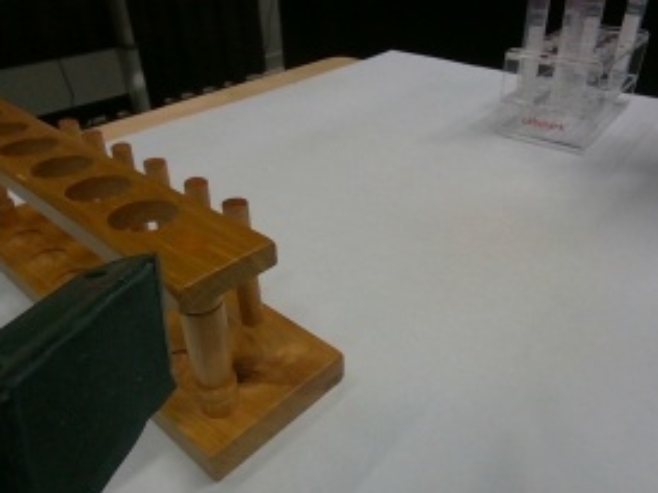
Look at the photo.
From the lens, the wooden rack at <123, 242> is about 16.4 cm away.
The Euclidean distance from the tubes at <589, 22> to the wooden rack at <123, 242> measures 42.9 cm.
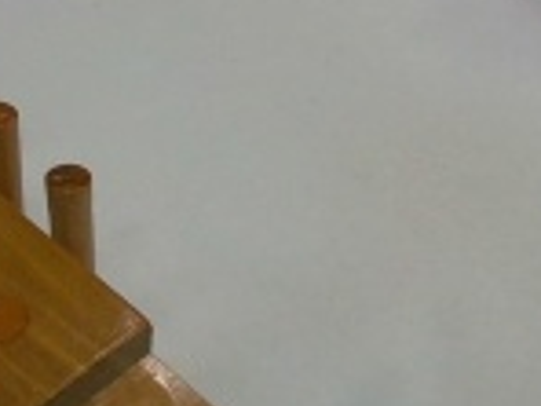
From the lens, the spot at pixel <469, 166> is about 31.2 cm away.
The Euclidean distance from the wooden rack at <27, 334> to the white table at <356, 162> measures 19.2 cm.
